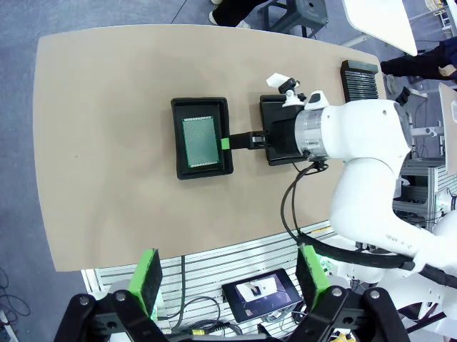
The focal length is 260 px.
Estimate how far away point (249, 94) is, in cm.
66.8
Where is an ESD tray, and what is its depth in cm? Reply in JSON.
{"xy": [179, 142], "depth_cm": 58.2}
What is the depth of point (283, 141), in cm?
43.1
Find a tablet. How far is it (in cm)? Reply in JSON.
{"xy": [260, 292], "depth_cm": 80.0}
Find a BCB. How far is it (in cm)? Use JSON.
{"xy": [200, 140], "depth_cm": 62.6}
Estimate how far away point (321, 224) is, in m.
0.943
